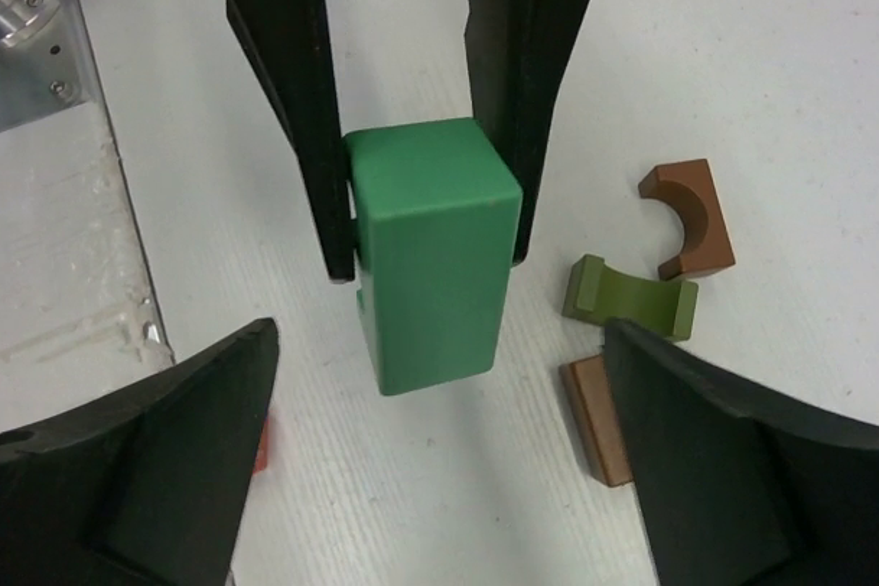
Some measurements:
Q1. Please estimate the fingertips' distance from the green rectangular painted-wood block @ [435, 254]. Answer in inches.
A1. 1 inch

